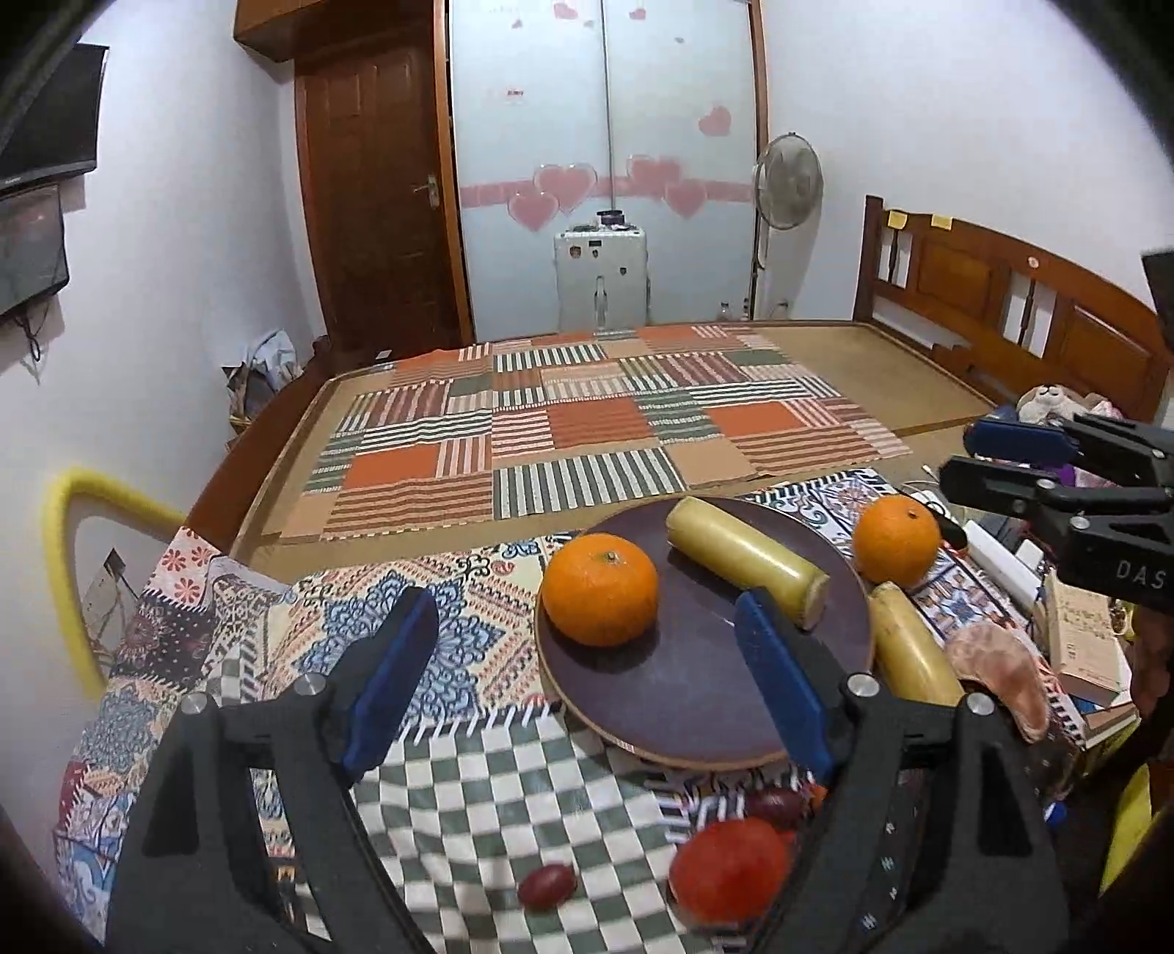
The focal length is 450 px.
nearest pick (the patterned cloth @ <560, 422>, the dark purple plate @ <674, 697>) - the dark purple plate
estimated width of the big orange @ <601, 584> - 6 centimetres
